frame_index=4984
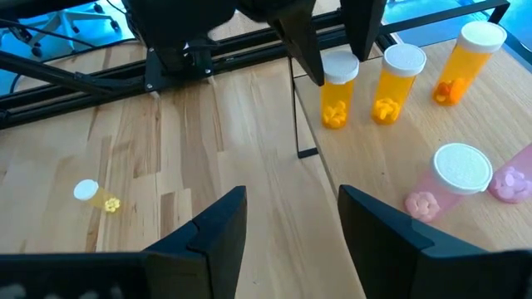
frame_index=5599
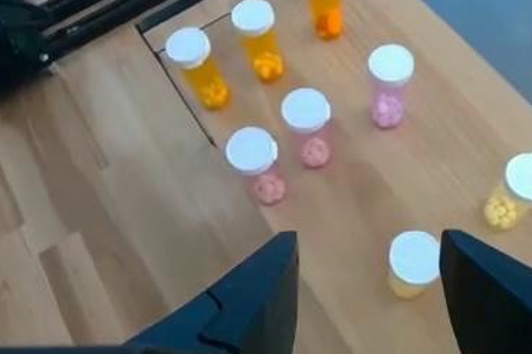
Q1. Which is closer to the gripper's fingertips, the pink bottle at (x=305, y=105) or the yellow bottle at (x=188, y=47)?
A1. The pink bottle.

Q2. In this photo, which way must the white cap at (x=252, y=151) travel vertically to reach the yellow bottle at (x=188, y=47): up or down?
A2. Up.

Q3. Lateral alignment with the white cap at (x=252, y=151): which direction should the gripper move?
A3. Left.

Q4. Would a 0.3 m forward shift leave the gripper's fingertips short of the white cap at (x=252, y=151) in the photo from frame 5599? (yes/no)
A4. No.

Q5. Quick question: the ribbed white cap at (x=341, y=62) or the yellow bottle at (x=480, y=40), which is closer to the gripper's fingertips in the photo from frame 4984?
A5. The ribbed white cap.

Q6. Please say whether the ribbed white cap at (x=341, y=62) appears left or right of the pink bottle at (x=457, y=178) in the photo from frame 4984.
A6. Left.

